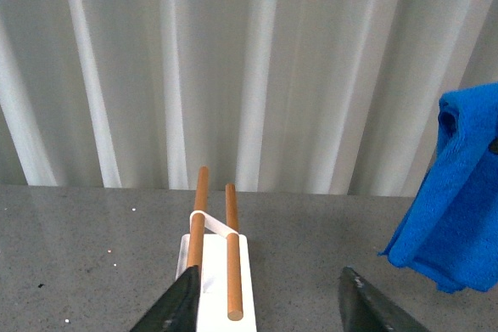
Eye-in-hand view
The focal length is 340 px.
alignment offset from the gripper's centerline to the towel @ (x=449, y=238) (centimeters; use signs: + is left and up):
-22, -13
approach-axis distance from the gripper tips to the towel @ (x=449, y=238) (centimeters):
21
